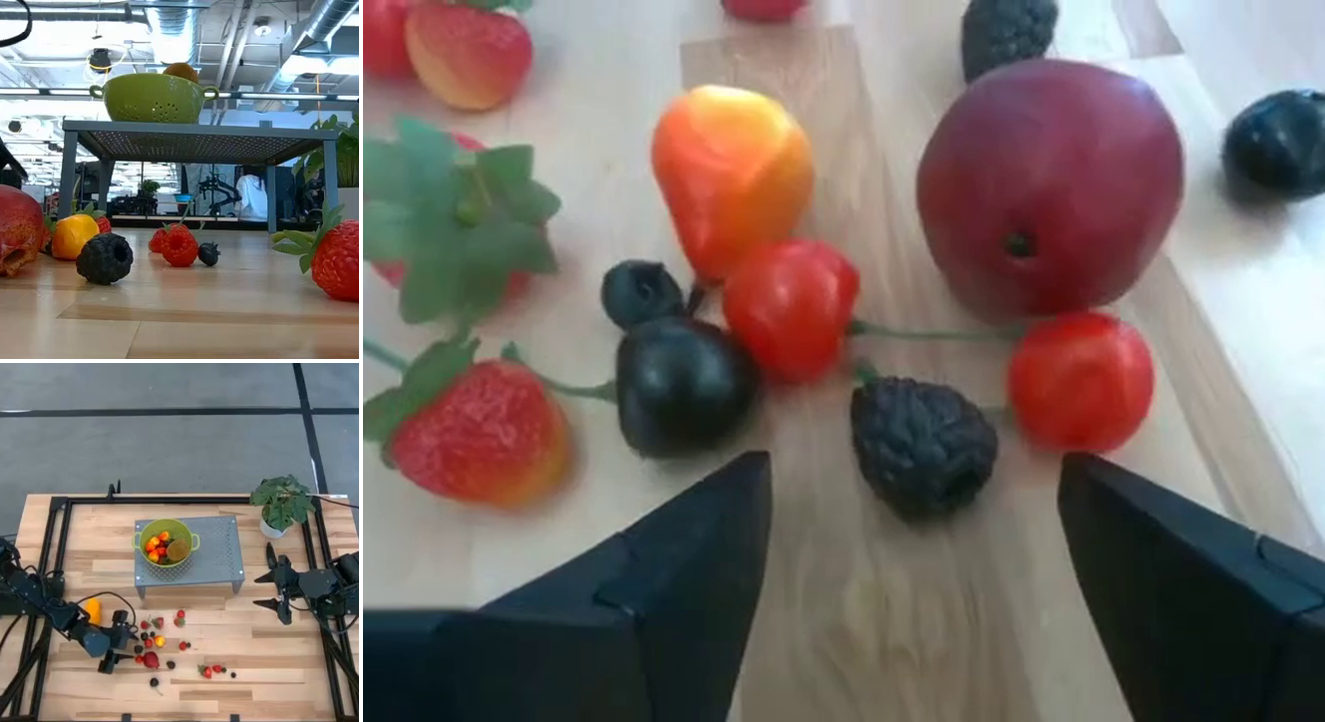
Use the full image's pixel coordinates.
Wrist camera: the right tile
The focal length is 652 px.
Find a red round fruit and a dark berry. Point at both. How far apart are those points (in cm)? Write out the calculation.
Red round fruit: pixel (1049, 155), depth ≈ 10.6 cm
Dark berry: pixel (923, 442), depth ≈ 10.6 cm
Gap in the image plane ≈ 5.1 cm
Depth gap = 10.6 - 10.6 = 0.0 cm
Distance = √(gap in the image plane² + depth gap²) = √(5.1² + 0.0²) = 5.1 cm
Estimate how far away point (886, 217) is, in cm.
14.7
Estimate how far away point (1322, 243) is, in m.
0.147
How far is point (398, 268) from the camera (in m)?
0.111
